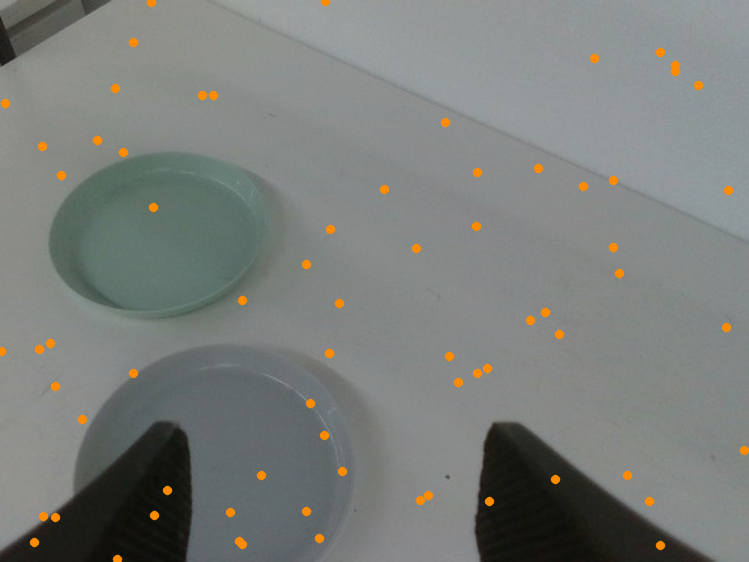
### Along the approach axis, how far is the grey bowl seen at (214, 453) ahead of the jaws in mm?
322

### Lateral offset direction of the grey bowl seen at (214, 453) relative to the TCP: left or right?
left

